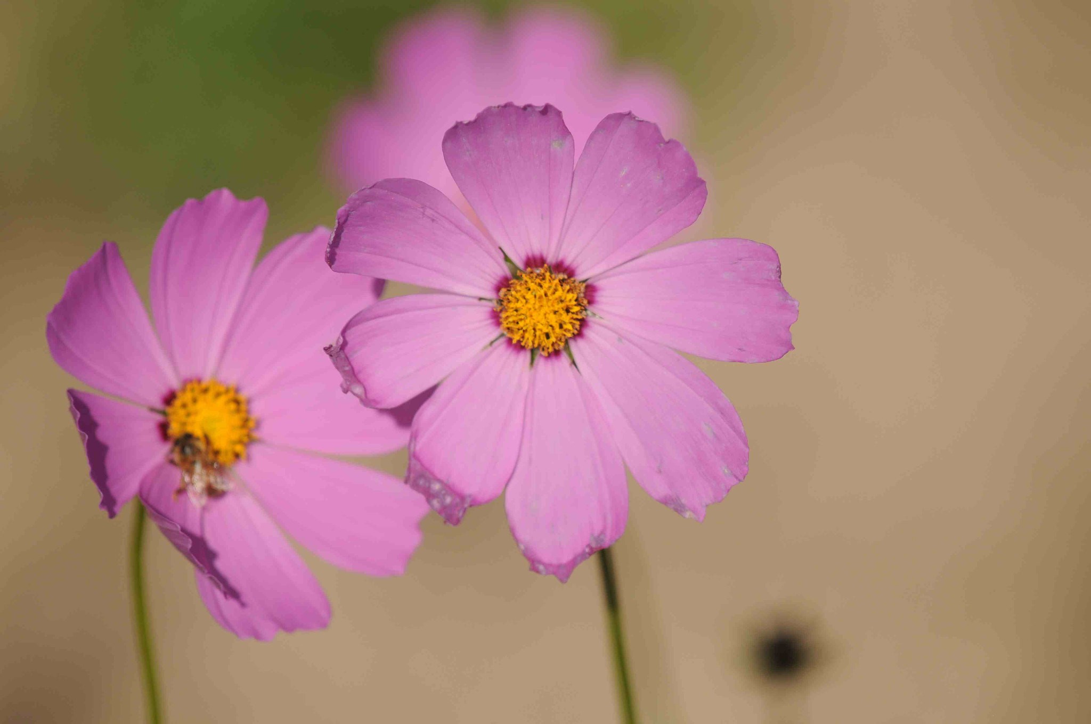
The yellow flower center at pixel [541, 309] has a width of 1.3cm.
The yellow flower center at pixel [541, 309] lies at a distance from the curled petal at pixel [409, 345] of about 2.0cm.
Tip to tip, the curled petal at pixel [409, 345] measures about 2.3cm.
The true width of the pink cosmos flower at pixel [559, 326] is 6.4cm.
The real-world width of the curled petal at pixel [409, 345] is close to 1.4cm.
